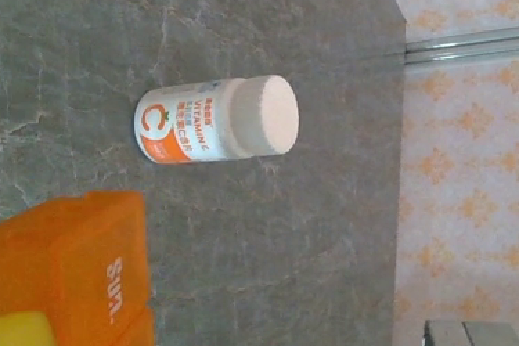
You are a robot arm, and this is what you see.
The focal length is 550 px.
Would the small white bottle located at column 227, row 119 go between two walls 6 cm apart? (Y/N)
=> Y
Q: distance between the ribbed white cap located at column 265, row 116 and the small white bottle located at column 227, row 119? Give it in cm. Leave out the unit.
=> 2.0
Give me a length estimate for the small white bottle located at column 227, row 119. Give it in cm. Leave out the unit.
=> 9.0
